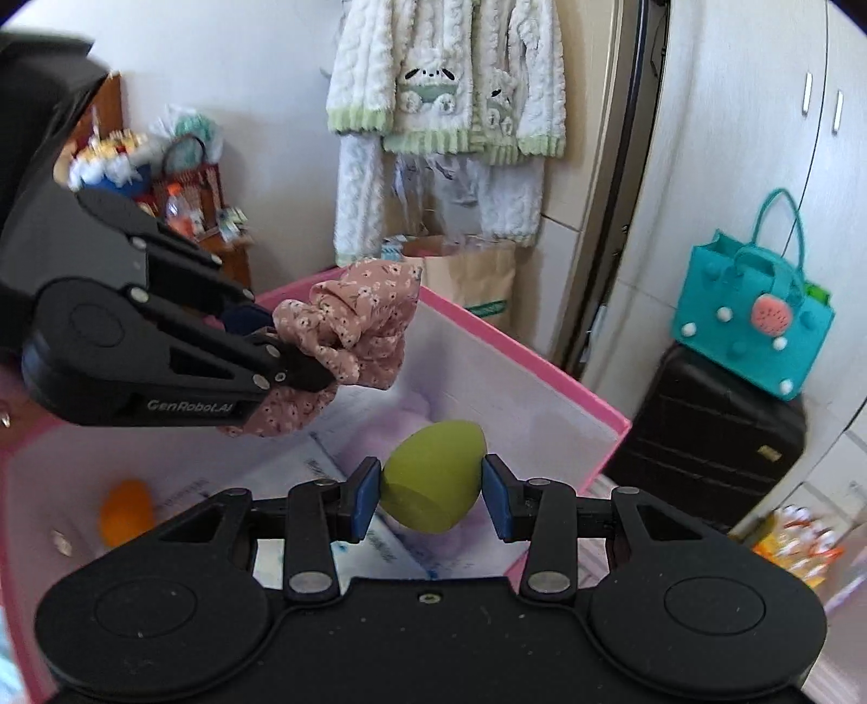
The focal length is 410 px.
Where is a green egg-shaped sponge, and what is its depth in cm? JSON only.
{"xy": [432, 477], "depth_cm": 13.6}
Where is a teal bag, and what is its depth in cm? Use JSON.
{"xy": [748, 311], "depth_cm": 53.1}
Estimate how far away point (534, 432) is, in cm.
22.6
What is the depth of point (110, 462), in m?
0.193
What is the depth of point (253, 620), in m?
0.046
